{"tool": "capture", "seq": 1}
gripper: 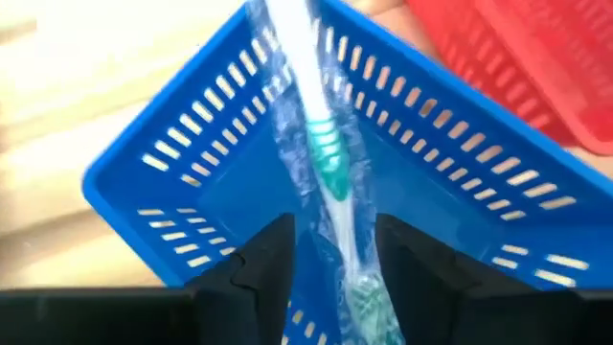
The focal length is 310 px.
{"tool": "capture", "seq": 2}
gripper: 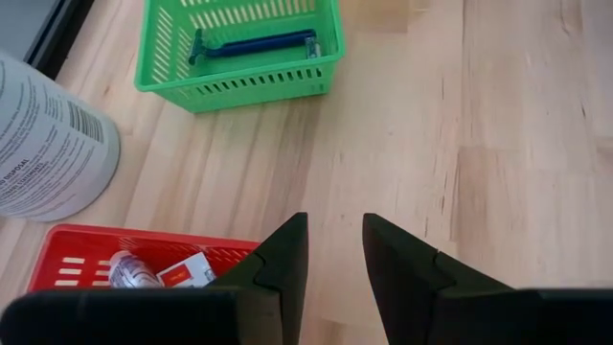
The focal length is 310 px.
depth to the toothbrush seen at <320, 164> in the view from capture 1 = 0.103 meters
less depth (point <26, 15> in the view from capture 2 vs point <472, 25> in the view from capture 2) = point <472, 25> in the view from capture 2
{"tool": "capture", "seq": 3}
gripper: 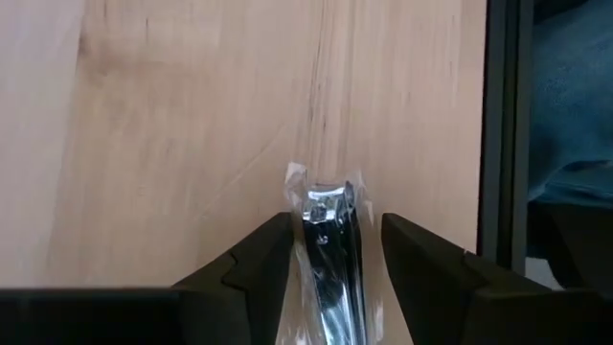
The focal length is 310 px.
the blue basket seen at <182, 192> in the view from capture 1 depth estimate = 0.145 meters
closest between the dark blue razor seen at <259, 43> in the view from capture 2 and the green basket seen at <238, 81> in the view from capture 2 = the green basket
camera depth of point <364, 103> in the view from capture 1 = 0.141 meters
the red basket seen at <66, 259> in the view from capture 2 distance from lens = 0.195 meters
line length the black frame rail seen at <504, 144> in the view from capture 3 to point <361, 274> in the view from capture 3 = 0.069 meters
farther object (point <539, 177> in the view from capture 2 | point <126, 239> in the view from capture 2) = point <539, 177> in the view from capture 2
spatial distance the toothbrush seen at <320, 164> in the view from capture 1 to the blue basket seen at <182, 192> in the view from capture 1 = 0.076 meters
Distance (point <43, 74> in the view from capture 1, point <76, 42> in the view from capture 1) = 0.026 meters
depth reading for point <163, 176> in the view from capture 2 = 0.254 meters
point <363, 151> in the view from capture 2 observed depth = 0.239 meters
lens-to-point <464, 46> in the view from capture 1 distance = 0.127 meters
